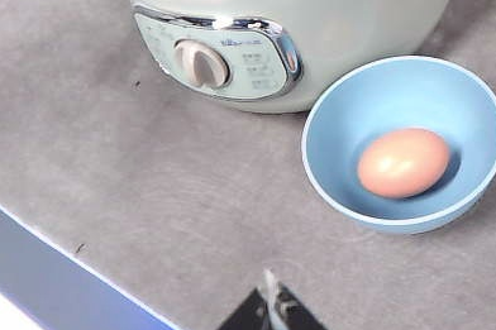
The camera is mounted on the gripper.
The egg: how wide in millimeters? Number only.
58

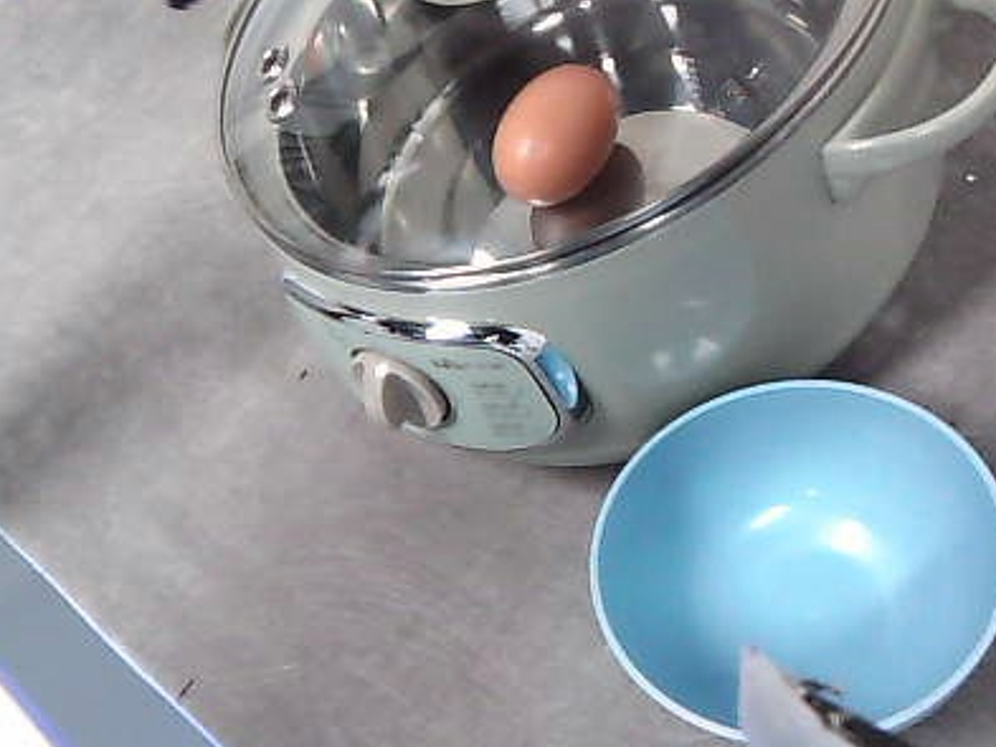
The brown egg at (556, 130): how wide in millimeters? Number only.
43

